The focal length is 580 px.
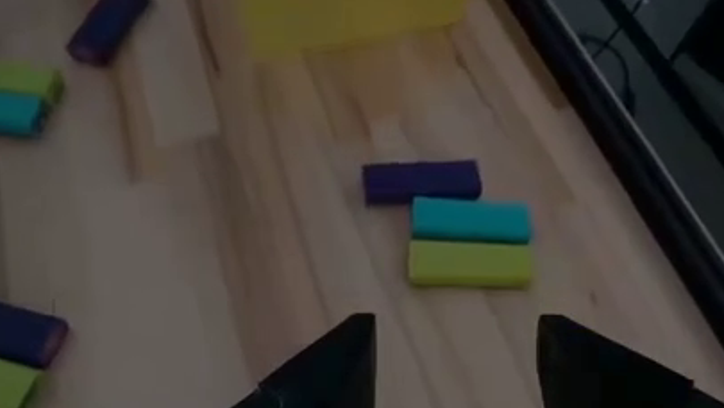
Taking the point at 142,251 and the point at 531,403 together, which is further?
the point at 142,251

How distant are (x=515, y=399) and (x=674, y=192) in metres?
0.178

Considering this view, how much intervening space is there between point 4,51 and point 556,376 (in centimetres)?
44.5

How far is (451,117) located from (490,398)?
0.199 m

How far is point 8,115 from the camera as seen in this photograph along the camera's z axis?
37.1 centimetres

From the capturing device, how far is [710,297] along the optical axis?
341 millimetres

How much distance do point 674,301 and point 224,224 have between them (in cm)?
28.5

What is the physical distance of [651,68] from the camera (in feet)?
5.458

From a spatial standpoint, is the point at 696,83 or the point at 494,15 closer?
the point at 494,15

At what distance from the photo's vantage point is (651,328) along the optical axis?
34.0 cm

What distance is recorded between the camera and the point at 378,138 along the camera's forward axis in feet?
1.317

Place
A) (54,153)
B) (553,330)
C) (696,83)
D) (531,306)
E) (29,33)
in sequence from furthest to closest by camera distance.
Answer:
1. (696,83)
2. (29,33)
3. (54,153)
4. (531,306)
5. (553,330)

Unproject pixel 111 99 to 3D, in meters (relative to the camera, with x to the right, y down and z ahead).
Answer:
(-0.165, -0.069, 0.402)

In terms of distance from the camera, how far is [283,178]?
379mm

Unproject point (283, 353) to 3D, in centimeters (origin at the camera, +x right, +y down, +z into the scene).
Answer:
(-4.3, 8.2, 31.8)

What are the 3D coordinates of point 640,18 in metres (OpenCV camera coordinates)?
(0.851, -0.563, 1.743)

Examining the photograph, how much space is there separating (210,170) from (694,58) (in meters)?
1.636

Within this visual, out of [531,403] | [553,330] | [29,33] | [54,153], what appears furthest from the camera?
[29,33]

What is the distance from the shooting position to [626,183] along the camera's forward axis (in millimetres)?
393

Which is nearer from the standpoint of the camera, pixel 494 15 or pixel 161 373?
pixel 161 373

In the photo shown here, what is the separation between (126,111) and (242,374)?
7.75 inches

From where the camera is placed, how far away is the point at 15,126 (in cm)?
37.0

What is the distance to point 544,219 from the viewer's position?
1.235ft
